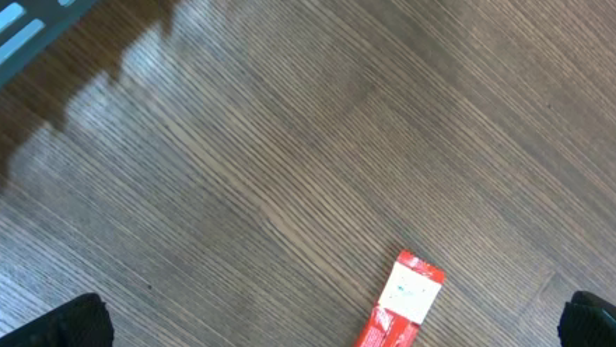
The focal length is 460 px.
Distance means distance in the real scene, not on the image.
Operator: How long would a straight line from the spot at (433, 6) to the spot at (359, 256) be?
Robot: 15.4 centimeters
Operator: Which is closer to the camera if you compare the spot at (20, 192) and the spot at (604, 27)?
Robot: the spot at (20, 192)
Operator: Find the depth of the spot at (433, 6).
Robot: 26.4 centimeters
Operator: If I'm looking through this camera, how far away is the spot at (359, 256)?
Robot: 25.7 centimeters
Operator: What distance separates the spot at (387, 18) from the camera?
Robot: 26.0 centimeters
